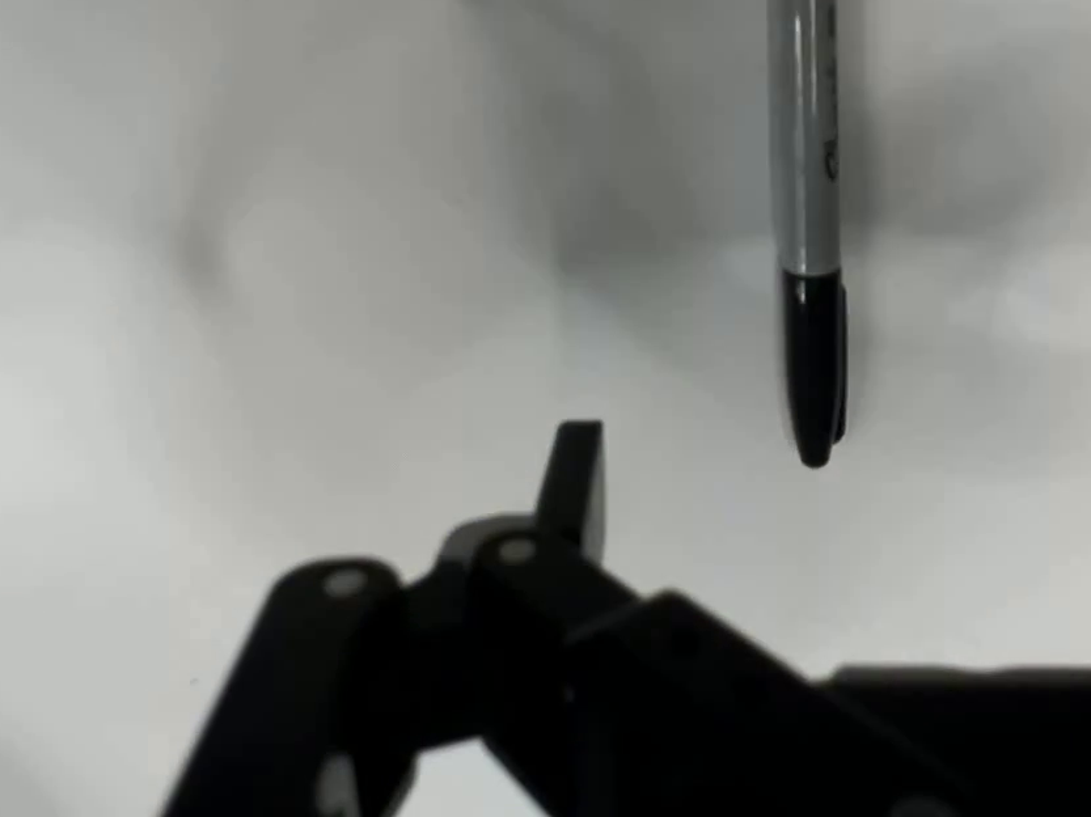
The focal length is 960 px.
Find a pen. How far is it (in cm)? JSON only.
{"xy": [820, 327], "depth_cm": 20.5}
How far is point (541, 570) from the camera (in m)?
0.112
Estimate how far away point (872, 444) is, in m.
0.231
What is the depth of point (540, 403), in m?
0.229
